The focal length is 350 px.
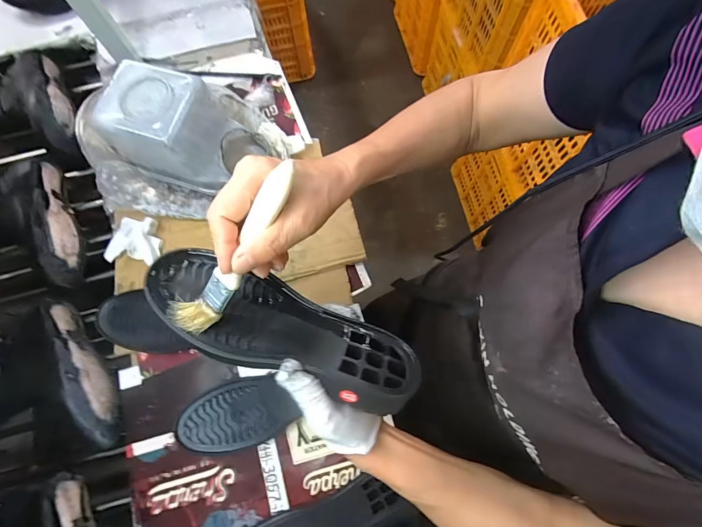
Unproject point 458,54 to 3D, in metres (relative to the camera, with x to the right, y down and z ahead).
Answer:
(0.356, -0.690, 1.140)

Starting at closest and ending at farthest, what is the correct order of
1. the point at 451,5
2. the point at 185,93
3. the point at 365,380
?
1. the point at 365,380
2. the point at 185,93
3. the point at 451,5

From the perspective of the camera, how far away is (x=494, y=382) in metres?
0.28

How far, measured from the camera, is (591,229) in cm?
22.0

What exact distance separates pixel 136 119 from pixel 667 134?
1.591ft

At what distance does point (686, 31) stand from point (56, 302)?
696 millimetres

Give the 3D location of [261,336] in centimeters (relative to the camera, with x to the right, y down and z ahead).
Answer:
(-7.0, 5.7, 27.0)

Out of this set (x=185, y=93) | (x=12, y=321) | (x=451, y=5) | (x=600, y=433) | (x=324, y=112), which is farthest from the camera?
(x=324, y=112)

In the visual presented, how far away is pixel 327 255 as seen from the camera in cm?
47.3

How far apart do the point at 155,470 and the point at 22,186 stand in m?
0.47

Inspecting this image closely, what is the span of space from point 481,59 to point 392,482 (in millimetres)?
1117

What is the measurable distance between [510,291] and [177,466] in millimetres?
439

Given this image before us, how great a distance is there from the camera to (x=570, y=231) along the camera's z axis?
225mm

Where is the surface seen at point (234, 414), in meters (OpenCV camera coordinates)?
(-0.146, 0.189, 0.432)

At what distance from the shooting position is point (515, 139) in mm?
357

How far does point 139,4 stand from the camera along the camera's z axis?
0.67 meters

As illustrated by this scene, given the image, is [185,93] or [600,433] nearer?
[600,433]

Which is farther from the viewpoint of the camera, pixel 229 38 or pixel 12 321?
pixel 229 38

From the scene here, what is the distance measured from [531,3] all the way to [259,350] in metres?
0.94

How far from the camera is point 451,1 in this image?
111.8 cm

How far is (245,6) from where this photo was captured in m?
0.64

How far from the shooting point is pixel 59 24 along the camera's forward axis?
2.092 feet

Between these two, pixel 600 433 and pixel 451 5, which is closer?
pixel 600 433
